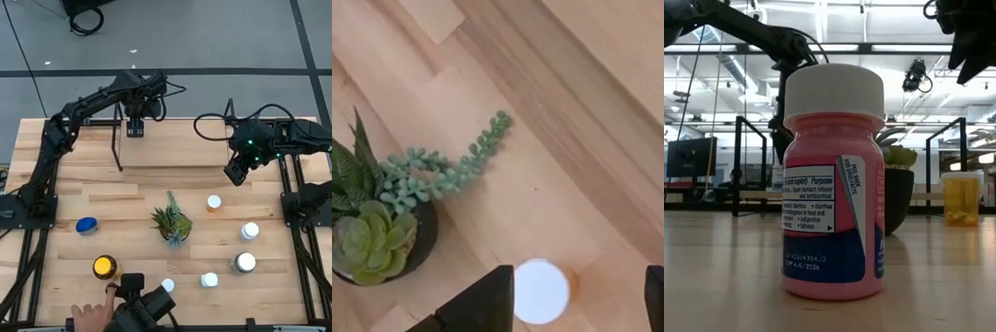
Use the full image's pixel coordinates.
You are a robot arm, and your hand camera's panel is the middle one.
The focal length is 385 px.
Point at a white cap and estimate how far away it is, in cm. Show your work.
Pixel: (541, 292)
Opposite edges: (545, 259), (545, 324)
Apparent span = 324 - 259 = 65 px
Real span: about 4.5 cm
Distance = focal length * real span / apparent span = 385 * 4.5 / 65 = 26.7 cm
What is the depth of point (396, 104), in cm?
39.8
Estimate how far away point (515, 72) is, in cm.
36.7
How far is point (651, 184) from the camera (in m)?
0.324
